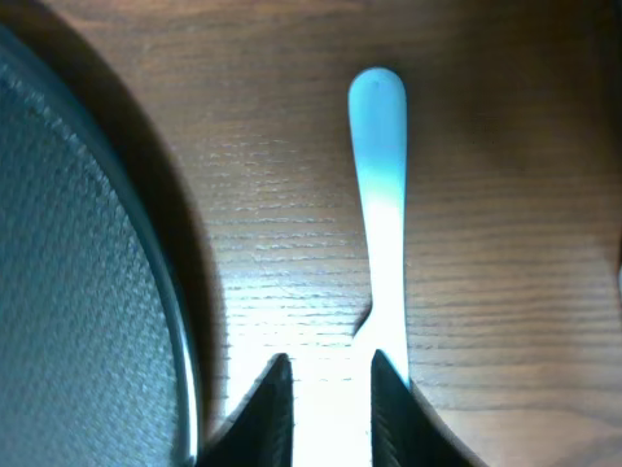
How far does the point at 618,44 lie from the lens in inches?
6.03

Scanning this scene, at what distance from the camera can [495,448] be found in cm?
17.6

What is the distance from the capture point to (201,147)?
0.172 meters

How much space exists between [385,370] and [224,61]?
136 mm

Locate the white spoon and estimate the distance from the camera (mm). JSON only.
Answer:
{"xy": [376, 169], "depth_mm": 166}

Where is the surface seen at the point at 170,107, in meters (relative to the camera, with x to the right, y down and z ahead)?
(-0.056, -0.051, 0.172)

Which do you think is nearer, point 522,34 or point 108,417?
point 522,34

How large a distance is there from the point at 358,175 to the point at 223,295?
0.245 ft

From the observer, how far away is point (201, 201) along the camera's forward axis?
0.175 m

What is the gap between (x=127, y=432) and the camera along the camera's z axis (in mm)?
186

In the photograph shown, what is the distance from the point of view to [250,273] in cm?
17.6

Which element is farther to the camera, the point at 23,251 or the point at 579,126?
the point at 23,251

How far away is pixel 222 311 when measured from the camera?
179mm

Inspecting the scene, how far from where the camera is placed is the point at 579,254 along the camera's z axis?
0.163m

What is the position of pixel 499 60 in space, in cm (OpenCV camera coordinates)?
(7.3, -6.7, 15.8)

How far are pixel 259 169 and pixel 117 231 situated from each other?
6.4 centimetres

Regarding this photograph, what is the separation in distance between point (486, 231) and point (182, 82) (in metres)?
0.136
